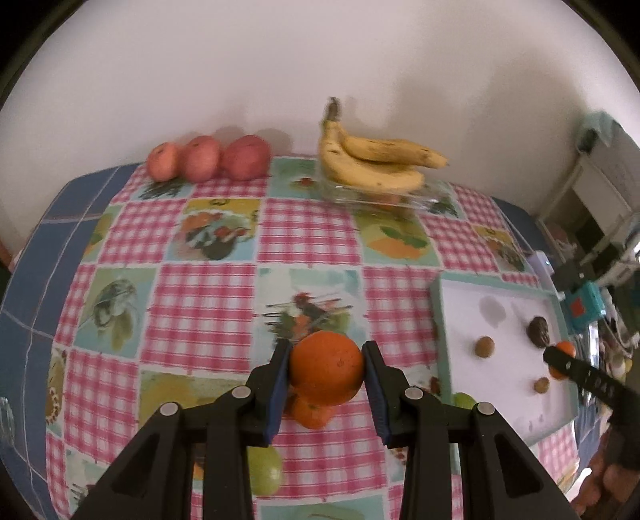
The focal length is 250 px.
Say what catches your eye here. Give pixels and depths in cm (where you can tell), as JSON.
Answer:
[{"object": "orange", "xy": [325, 368], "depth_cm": 9.4}, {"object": "green fruit", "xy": [264, 468], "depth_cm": 14.0}, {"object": "glass dish", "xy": [400, 198]}, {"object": "checked tablecloth", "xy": [208, 311], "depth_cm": 23.4}]

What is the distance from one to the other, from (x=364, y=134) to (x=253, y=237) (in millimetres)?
281

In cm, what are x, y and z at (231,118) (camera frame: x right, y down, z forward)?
(-16.3, -28.6, 34.0)

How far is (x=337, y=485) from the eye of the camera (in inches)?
6.44

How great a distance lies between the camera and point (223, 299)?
9.60 inches

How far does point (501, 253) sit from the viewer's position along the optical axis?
0.356m

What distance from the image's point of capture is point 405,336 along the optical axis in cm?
25.4

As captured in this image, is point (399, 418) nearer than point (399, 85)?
Yes

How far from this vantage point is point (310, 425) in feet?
0.579

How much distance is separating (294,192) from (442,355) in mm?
300

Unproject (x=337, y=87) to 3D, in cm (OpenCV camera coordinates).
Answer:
(2.1, -31.9, 31.0)

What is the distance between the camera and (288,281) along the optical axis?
0.871ft

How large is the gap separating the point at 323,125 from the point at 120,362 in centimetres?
38.2

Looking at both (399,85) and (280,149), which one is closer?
(399,85)

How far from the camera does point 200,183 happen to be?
1.118 feet

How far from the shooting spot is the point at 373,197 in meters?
0.305

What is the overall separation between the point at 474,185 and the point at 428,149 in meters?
0.248

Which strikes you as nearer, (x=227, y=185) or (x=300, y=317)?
(x=300, y=317)
